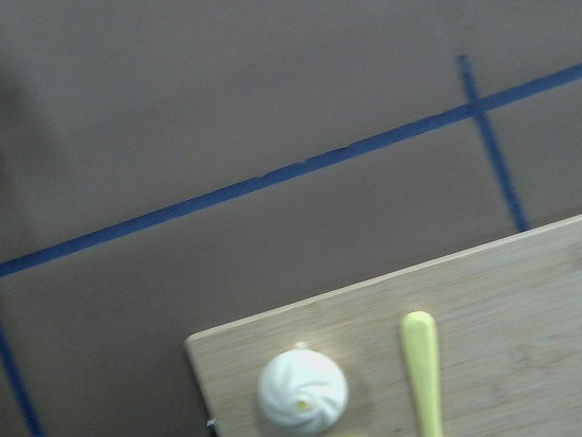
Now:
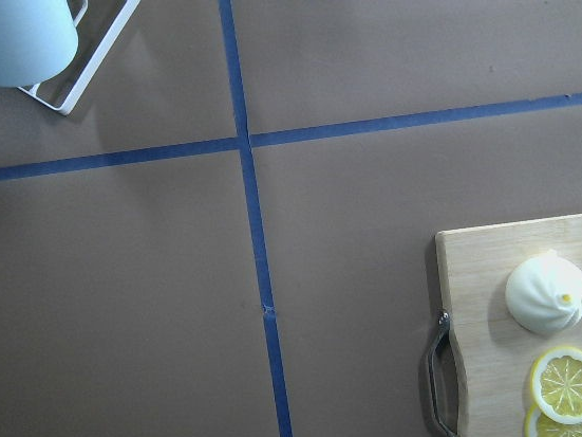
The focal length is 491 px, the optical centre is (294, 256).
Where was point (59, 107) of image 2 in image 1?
out of view
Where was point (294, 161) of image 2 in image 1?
[28, 290]
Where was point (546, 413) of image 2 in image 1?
out of view
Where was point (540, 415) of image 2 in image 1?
out of view
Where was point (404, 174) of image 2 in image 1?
[143, 280]
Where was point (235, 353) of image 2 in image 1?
out of view
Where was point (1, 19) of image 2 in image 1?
out of view
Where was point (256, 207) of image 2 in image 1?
[2, 344]
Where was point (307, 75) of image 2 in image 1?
[21, 198]
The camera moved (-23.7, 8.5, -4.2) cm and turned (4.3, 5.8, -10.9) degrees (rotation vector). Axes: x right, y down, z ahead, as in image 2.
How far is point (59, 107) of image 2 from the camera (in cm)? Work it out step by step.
In image 1: out of view, so can't triangulate
Estimated depth ≈ 36.9 cm
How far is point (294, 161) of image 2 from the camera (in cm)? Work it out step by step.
In image 1: (28, 290)
Lens distortion: small
Corrected for the turn = (28, 290) rotated by (-4.3, -5.8, 10.9) degrees = (-47, 271)
Disparity in x = -47 − 294 = -341 px
Pixels from centre = -47 − 294 = -341 px
Depth = (focal length × move right − pixels from centre × move ahead) / disparity = (491 × (-23.7) − (-341) × (-4.2)) / (-341) = (-11636.7 − 1432.2) / (-341) = -13068.9 / (-341) = 38.3 cm
